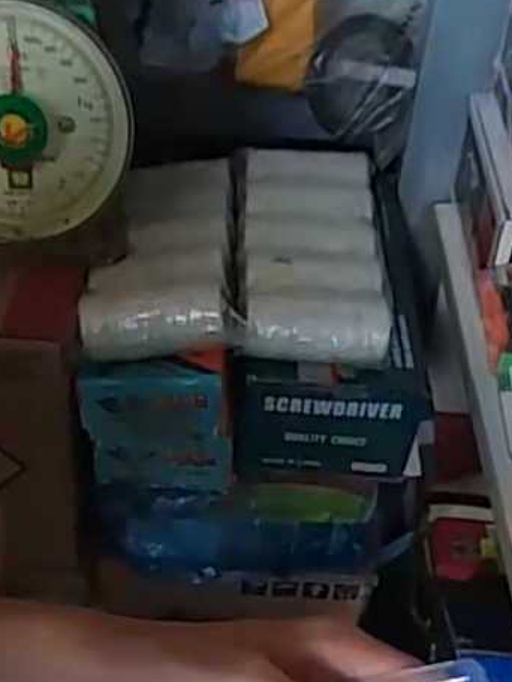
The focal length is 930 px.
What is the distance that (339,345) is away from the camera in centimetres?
59.1

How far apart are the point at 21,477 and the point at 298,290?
0.730 ft

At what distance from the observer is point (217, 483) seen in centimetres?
61.9

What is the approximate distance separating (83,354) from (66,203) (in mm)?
96

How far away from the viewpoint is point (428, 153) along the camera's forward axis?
80.8 cm

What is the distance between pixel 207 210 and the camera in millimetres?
666

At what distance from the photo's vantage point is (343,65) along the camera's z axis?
78.1 centimetres

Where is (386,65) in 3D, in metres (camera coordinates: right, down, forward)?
(0.100, -0.208, 0.786)

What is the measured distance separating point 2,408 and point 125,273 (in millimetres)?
117

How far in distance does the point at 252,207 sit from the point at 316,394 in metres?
0.167

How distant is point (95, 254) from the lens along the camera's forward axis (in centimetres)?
62.9

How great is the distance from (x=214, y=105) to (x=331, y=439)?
1.093 ft

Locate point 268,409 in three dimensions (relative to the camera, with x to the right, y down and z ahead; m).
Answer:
(0.008, 0.046, 0.605)

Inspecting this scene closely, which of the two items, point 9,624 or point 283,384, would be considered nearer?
point 9,624

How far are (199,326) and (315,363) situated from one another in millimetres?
77

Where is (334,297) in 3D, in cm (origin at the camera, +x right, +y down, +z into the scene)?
(4.9, -2.5, 60.7)

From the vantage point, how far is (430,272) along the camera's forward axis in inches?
34.81

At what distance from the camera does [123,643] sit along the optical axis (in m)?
0.285

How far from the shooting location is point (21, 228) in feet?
2.031

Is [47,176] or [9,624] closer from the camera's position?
[9,624]
